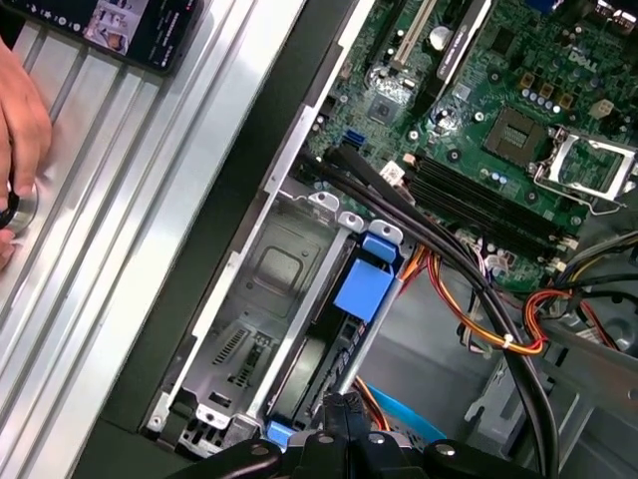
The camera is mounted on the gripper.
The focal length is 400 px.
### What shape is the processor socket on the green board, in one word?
Square

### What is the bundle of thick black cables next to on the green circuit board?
The thick black cables run next to the black memory slots.

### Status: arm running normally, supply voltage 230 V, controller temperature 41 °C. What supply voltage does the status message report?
The status message reports a supply voltage of 230 V.

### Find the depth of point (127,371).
about 18.1 centimeters

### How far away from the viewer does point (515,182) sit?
about 33.4 centimeters

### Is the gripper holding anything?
No, the gripper doesn't appear to be holding anything.

